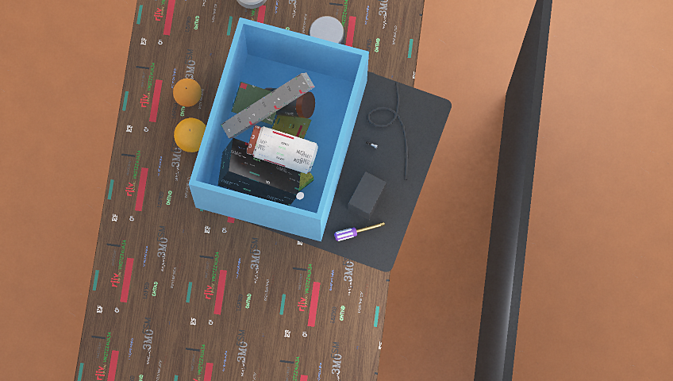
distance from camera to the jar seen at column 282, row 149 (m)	4.0
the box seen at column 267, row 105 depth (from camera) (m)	4.0
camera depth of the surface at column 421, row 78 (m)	5.0
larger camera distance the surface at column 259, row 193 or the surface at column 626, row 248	surface at column 626, row 248
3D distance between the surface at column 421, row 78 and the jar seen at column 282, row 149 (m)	1.1
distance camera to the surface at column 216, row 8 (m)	4.3
